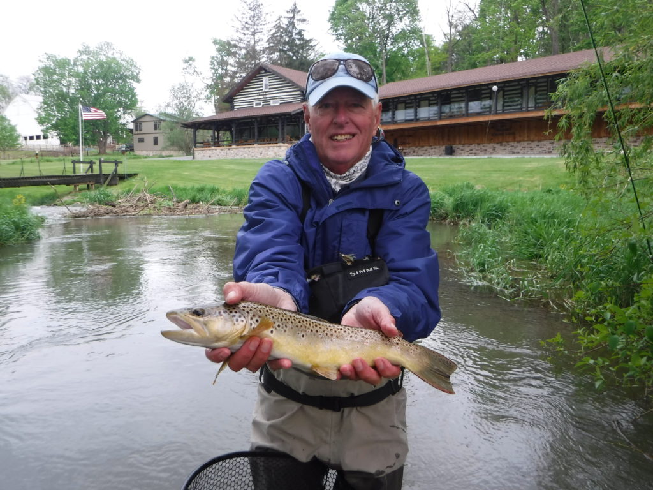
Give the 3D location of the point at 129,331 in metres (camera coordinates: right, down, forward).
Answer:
(-2.38, 1.04, 5.79)

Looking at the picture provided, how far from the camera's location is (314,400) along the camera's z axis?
230cm

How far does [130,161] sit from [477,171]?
108 feet

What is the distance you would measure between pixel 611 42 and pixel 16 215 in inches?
521

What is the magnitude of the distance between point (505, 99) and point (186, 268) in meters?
32.5

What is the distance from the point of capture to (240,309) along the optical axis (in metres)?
2.02

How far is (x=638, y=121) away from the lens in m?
5.03

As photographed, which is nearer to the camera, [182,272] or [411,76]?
[182,272]

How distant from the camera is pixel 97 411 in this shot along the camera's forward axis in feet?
13.3

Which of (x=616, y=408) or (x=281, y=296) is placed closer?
(x=281, y=296)

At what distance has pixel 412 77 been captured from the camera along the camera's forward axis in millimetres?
61938

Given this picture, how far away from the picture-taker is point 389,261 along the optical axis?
8.04 ft

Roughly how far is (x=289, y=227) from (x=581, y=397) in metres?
3.31

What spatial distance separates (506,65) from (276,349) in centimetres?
4212

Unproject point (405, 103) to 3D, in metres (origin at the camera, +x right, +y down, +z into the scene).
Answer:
(6.57, -11.74, 39.72)

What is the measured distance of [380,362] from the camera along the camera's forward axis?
7.16 feet

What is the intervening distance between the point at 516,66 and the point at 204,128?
30736 mm

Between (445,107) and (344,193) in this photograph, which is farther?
(445,107)

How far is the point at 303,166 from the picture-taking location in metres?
2.53

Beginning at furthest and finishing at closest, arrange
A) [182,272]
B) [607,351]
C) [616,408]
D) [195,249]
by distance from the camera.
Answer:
[195,249] → [182,272] → [607,351] → [616,408]

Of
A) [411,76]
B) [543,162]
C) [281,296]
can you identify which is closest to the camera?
[281,296]

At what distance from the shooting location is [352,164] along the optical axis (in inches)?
103

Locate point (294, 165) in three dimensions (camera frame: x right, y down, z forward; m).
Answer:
(-0.17, -0.42, 2.53)
